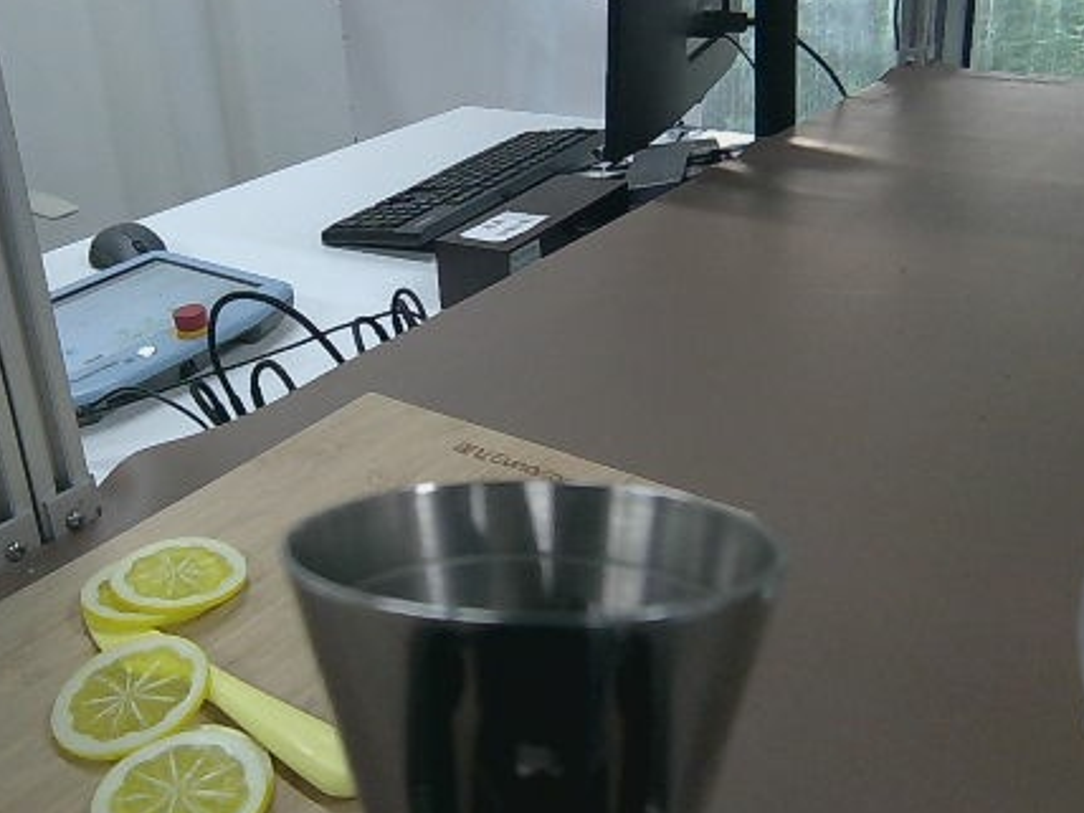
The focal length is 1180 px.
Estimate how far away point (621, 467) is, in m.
0.599
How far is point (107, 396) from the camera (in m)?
0.918
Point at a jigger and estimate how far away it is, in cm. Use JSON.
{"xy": [533, 644], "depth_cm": 19.1}
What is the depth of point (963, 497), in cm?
54.8
